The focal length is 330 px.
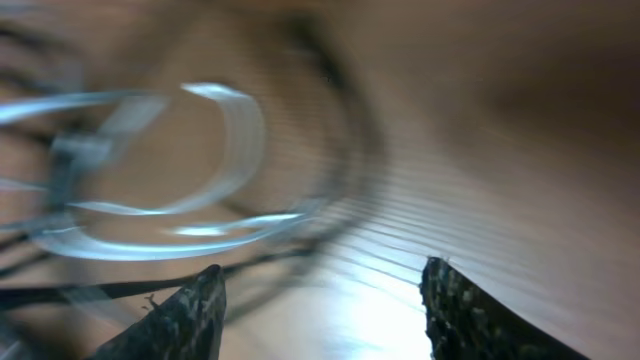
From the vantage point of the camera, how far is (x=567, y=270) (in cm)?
15.0

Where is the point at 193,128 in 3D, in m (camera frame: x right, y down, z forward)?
(-0.102, -0.041, 0.267)

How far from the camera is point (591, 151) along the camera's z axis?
0.471 feet

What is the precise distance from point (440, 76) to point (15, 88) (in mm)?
540

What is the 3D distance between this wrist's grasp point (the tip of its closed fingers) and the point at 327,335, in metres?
0.14

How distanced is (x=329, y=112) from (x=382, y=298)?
119 millimetres

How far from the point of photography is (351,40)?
7.74 inches

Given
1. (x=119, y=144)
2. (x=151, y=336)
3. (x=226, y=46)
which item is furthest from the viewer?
(x=119, y=144)

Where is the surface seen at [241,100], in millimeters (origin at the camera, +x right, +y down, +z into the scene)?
(-56, -58, 241)

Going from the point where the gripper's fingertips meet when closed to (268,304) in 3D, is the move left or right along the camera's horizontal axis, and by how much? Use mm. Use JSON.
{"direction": "left", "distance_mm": 35}

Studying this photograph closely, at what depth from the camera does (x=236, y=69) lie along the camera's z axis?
242mm

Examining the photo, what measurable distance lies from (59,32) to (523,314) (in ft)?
1.66

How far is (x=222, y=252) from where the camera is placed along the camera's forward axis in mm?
257

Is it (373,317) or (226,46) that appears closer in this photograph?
(373,317)

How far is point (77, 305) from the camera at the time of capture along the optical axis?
1.239 ft

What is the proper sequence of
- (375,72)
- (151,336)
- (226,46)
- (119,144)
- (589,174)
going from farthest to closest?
1. (119,144)
2. (226,46)
3. (375,72)
4. (589,174)
5. (151,336)

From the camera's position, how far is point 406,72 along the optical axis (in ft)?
0.59

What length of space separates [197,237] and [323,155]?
0.450 feet

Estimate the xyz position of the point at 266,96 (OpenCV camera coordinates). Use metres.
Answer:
(-0.036, -0.058, 0.229)

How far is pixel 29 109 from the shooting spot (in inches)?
16.35

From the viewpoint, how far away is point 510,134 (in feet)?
0.52

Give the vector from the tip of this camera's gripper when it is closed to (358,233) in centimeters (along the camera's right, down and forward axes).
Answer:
(2.6, -0.1, 10.5)

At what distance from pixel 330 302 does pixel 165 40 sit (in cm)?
25.4

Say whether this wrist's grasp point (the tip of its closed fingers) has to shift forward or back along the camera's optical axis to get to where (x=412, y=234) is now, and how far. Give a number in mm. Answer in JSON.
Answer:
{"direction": "forward", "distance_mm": 89}

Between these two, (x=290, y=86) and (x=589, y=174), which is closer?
(x=589, y=174)

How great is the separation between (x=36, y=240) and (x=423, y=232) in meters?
0.50
